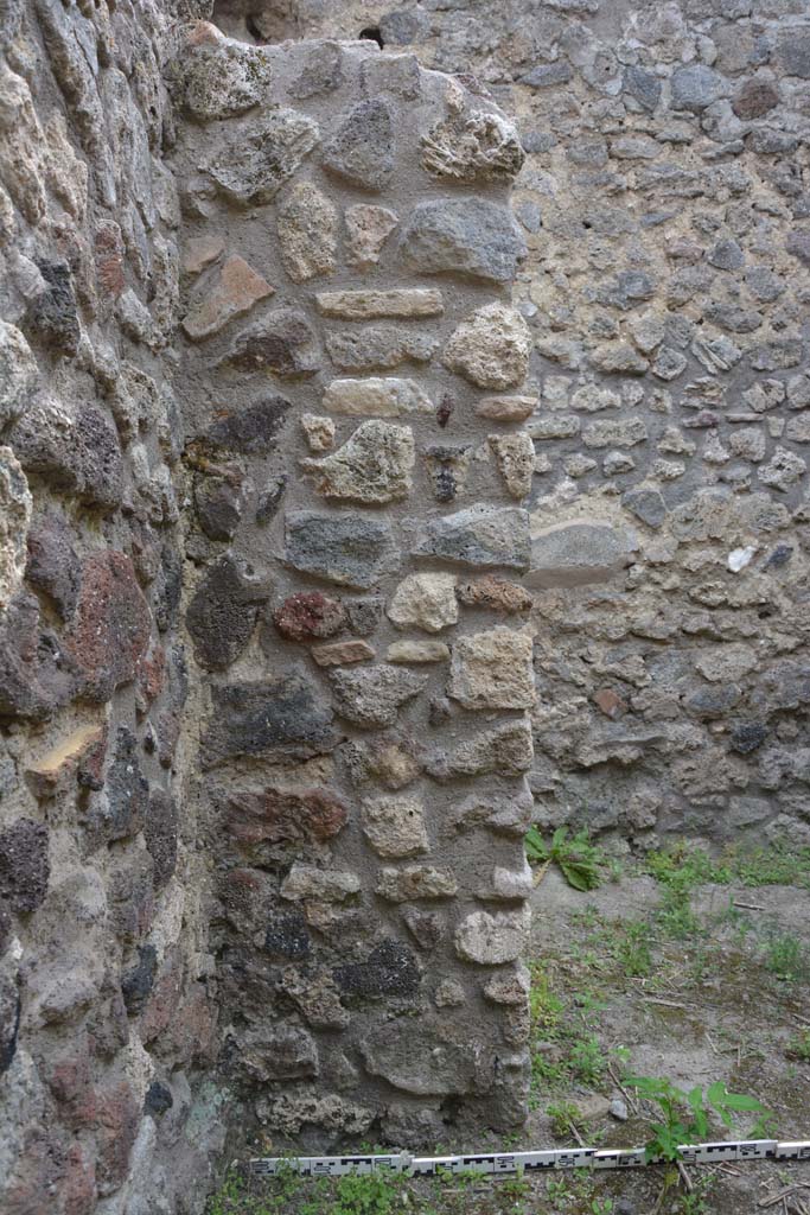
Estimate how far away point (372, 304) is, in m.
1.483
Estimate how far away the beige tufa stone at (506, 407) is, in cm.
146.5
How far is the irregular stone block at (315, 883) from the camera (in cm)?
153.0
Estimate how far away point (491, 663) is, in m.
1.513
